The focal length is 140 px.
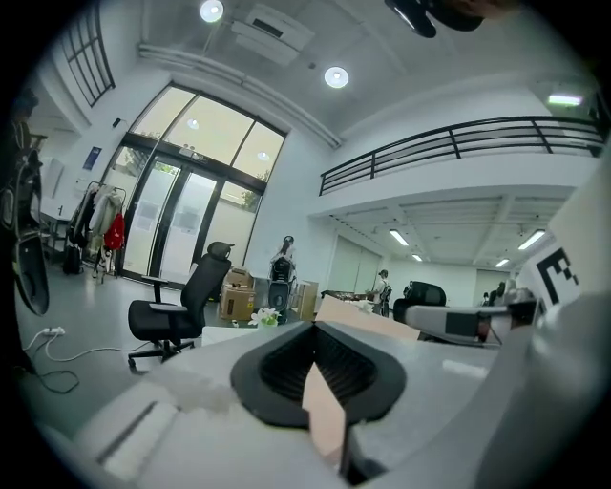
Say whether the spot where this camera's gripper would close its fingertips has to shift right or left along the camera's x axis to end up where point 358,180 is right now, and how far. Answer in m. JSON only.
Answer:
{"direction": "right", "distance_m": 0.986}

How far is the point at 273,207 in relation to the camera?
9.779ft

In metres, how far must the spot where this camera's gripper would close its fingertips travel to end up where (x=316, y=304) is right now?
3.83

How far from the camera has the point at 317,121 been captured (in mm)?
2892

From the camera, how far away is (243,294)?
6.513 ft

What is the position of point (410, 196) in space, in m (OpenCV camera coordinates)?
(1.436, -0.735, 1.724)

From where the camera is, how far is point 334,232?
13.041 feet

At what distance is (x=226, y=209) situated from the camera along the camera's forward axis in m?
2.61

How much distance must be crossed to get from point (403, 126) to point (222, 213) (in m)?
4.01

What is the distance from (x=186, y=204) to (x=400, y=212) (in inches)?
157.39

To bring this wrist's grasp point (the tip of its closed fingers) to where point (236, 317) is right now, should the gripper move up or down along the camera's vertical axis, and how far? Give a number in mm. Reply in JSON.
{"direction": "down", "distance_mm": 994}

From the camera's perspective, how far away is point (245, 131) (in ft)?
8.58

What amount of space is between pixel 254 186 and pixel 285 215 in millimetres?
927

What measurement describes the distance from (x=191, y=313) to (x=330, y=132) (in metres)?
4.45

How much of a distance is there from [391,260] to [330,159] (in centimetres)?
441.6

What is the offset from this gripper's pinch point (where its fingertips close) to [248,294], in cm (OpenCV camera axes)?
(-92.7, 65.3, 191.5)

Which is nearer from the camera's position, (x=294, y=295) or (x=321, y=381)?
(x=321, y=381)

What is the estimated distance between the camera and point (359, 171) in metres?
2.65

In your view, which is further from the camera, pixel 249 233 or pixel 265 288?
pixel 249 233

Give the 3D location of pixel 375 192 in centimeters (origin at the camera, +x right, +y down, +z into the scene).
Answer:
(107.7, -90.7, 213.4)

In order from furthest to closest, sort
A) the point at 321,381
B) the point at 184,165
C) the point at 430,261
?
the point at 430,261
the point at 184,165
the point at 321,381

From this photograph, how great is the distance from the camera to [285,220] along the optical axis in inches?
123.50

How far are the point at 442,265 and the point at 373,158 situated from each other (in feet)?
14.31

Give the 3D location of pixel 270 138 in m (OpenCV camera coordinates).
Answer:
(-0.962, -2.736, 2.992)

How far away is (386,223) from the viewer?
327.6cm

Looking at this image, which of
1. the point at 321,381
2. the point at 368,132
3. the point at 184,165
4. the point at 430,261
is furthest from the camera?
the point at 430,261
